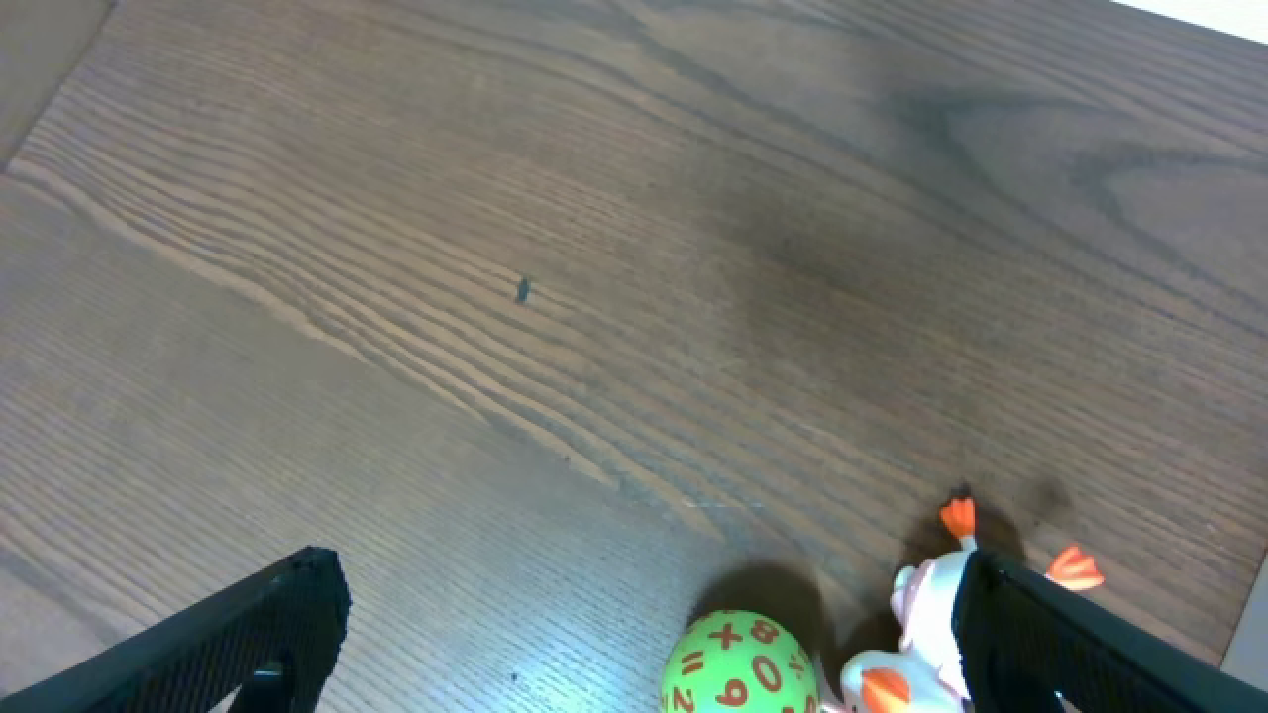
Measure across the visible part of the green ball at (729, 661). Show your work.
Physical size ≈ 5.8 cm
Edge pixels: (668, 661), (809, 661)
Size in the image = 809 - 668 = 141 px
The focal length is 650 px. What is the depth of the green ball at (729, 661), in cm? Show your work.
Depth = focal length * physical size / size in the image = 650 * 5.8 / 141 = 26.7 cm
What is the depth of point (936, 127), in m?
0.346
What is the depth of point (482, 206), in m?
0.371
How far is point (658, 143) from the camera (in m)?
0.365
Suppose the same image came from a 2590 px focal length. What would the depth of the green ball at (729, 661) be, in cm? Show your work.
Depth = focal length * physical size / size in the image = 2590 * 5.8 / 141 = 106.5 cm
